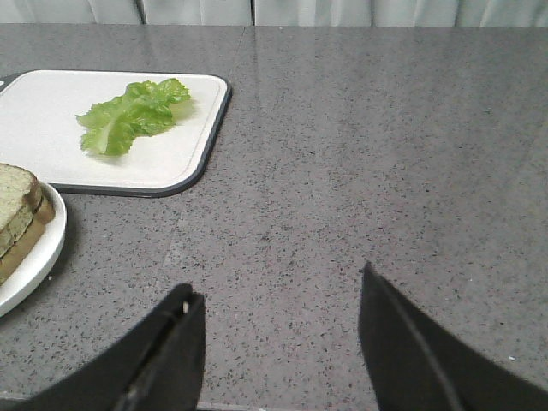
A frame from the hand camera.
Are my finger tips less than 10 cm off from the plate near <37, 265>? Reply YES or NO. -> NO
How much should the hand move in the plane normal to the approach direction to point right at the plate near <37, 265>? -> left: 20.0 cm, down: 10.8 cm
